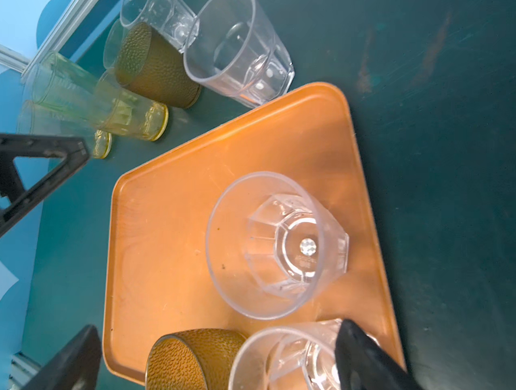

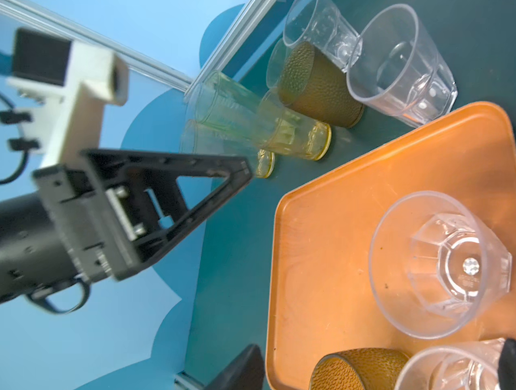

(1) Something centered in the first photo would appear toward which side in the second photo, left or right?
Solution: right
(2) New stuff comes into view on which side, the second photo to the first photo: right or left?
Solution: right
